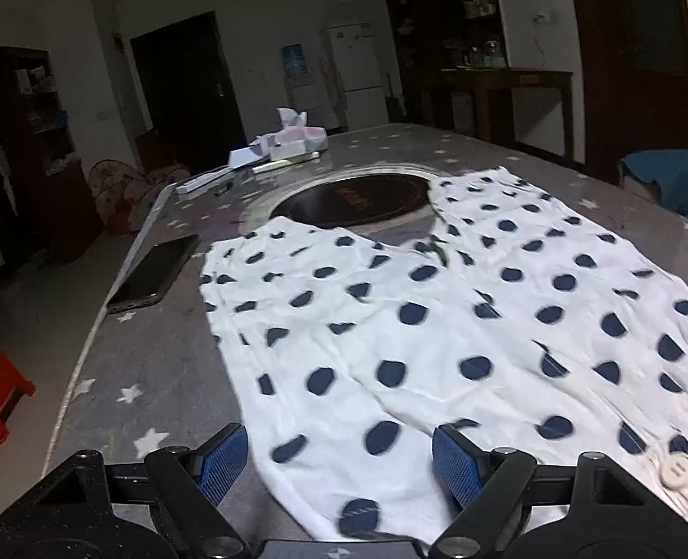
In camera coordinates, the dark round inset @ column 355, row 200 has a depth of 56.1cm.
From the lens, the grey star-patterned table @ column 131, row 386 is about 27.8cm away.
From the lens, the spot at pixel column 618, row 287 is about 26.2cm away.
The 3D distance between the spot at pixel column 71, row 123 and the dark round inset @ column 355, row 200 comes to 416.6cm.
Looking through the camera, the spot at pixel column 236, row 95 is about 441.2cm away.
